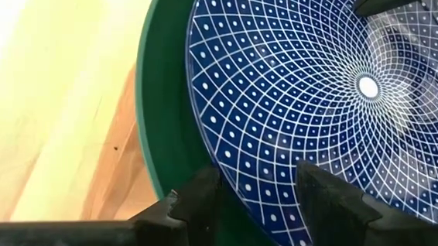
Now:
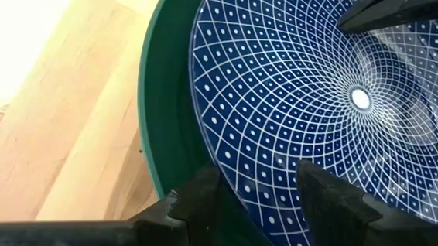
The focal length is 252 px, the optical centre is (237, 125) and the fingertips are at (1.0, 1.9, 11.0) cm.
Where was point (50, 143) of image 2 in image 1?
[19, 143]
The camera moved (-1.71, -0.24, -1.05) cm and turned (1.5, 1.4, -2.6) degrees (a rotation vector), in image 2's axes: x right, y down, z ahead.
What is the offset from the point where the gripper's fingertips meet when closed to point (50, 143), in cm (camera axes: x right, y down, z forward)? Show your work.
Match in image 1: (19, 143)
Lens distortion: small
With the camera's turn undone = (19, 143) rotated by (-1.5, -1.4, 2.6) degrees = (7, 140)
Shift in x = 7 - 50 = -43 px
Pixels from centre = 7 - 237 = -230 px
Depth = (focal length * move right - pixels from centre * move ahead) / shift = (252 * (-1.71) - (-230) * (-1.05)) / (-43) = (-430.92 - 241.5) / (-43) = -672.42 / (-43) = 15.6 cm
Right of the camera: about -11.7 cm
Down from the camera: about 1.1 cm
Offset = (right, down, depth) - fingertips = (-11.7, 1.1, 15.6) - (1.0, 1.9, 11.0) = (-12.7, -0.8, 4.6) cm
Would closing now pinch that exact spot? no
